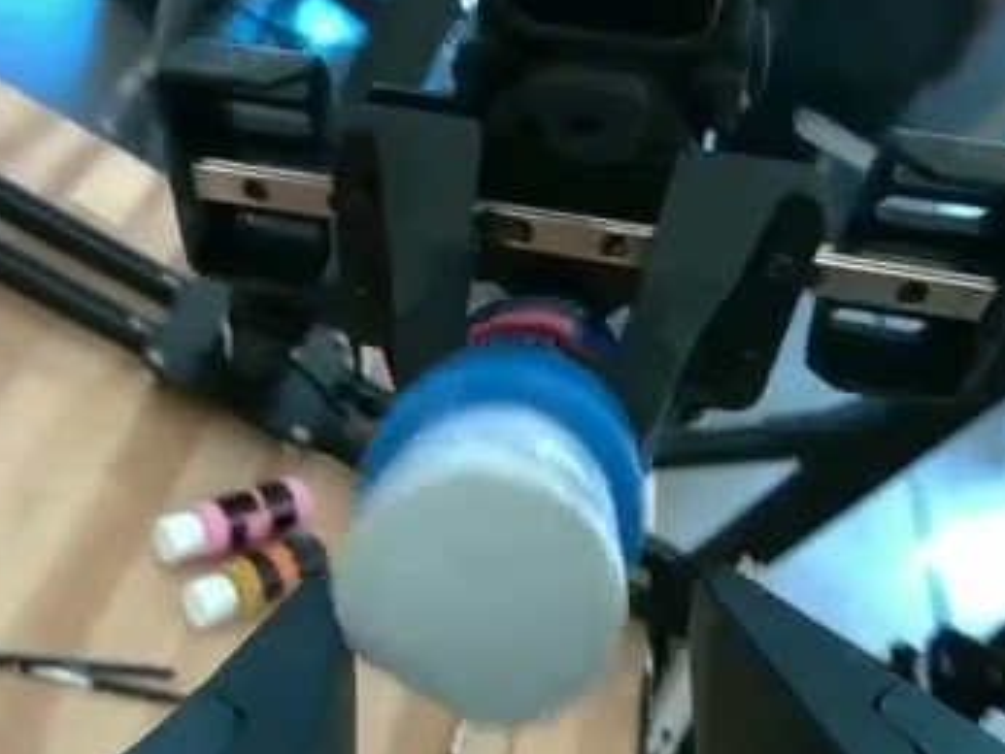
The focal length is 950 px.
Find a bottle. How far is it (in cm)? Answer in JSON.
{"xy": [234, 522], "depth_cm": 56.7}
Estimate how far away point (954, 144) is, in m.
0.179
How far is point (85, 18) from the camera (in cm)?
221.0
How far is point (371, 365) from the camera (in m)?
0.700
